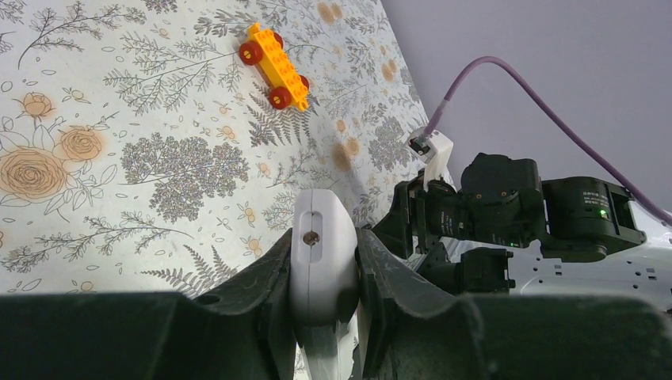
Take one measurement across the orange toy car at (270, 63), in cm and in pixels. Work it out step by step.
Physical span ≈ 12.1 cm
Edge pixels: (248, 30), (303, 111)
Apparent span = √((303 - 248)² + (111 - 30)²) = 98 px
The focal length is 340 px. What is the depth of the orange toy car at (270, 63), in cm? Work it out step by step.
Depth = focal length · physical span / apparent span = 340 · 12.1 / 98 = 42.0 cm
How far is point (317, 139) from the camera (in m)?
0.50
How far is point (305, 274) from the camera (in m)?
0.10
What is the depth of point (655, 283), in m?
0.43
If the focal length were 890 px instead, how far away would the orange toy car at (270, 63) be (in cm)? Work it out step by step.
Depth = focal length · physical span / apparent span = 890 · 12.1 / 98 = 109.9 cm
